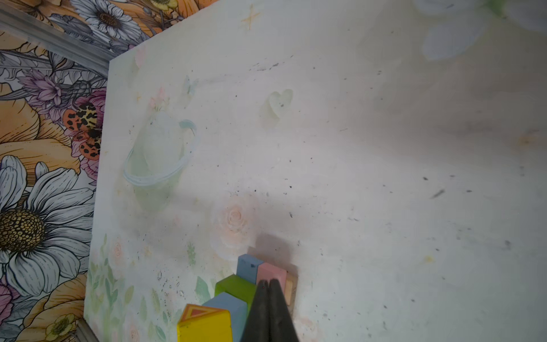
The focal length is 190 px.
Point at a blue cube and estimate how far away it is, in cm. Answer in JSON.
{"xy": [248, 262], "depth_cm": 21.8}
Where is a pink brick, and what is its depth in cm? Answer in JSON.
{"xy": [268, 272], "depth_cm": 20.4}
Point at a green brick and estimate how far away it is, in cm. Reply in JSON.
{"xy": [234, 285], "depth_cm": 20.5}
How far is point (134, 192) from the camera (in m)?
0.431
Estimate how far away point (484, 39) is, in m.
0.148
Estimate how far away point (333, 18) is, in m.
0.211
